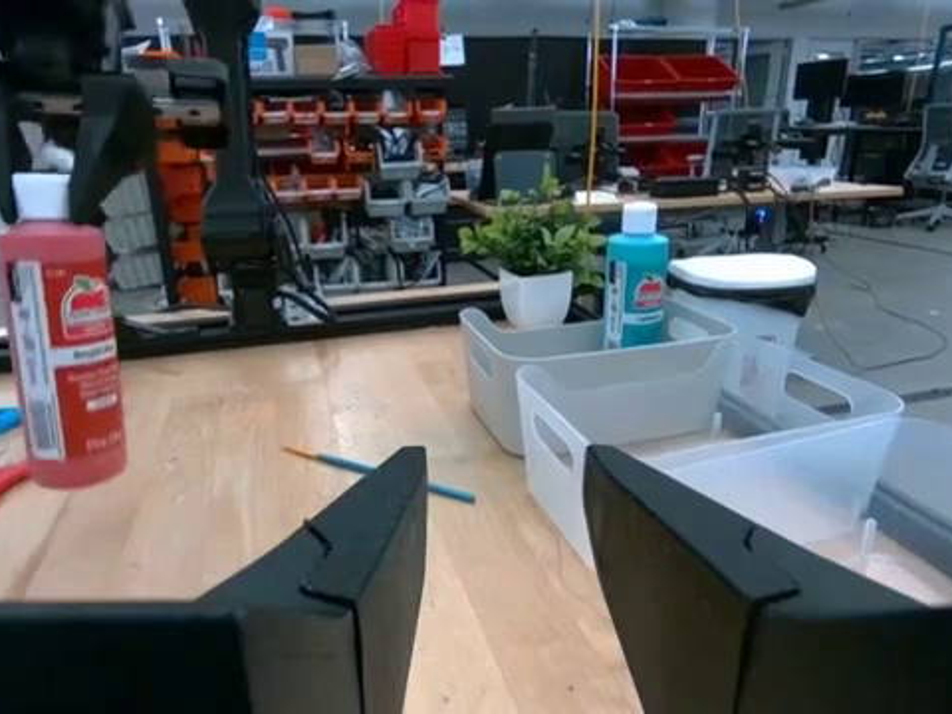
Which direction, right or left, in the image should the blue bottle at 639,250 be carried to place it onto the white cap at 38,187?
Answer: Left.
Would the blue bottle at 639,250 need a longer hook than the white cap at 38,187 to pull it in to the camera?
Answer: Yes.
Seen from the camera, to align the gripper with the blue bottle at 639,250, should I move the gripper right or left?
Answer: Right.
